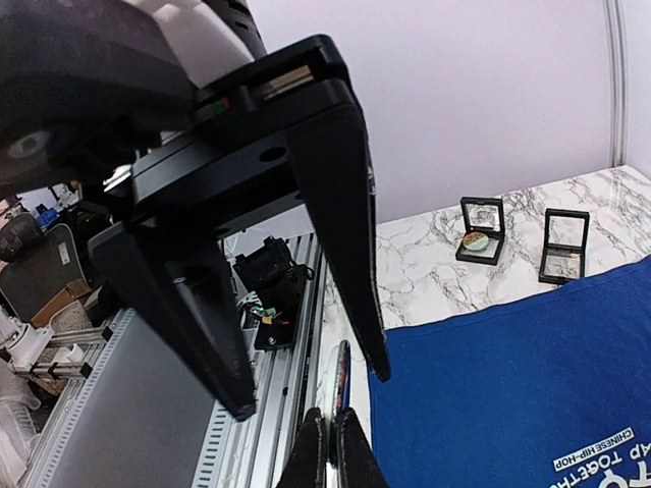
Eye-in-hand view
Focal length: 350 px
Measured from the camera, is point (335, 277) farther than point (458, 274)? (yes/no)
no
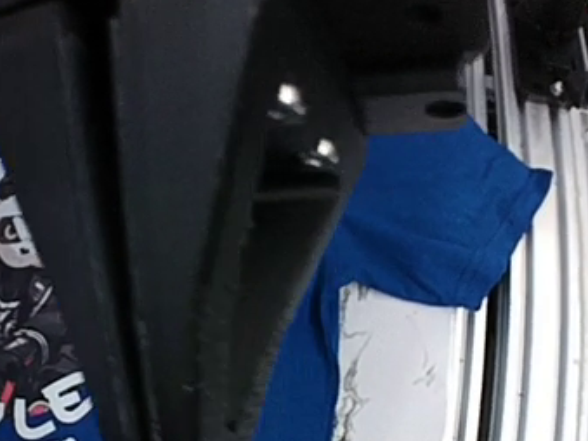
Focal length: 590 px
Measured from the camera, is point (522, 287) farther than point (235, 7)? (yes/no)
yes
